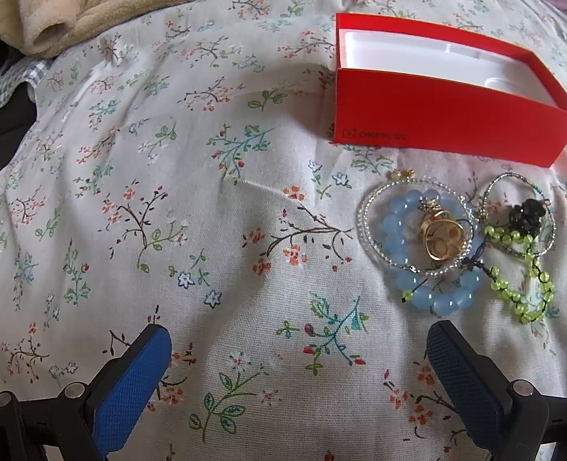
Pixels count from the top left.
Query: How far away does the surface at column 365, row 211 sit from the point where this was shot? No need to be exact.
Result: That's 16 cm.
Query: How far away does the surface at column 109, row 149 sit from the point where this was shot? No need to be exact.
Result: That's 23 cm.
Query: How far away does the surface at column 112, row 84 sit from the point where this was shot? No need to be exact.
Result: That's 31 cm.
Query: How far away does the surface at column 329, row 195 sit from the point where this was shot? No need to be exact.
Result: That's 17 cm.
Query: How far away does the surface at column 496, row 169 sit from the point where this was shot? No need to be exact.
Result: That's 16 cm.
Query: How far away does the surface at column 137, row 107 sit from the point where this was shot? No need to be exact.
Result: That's 25 cm.
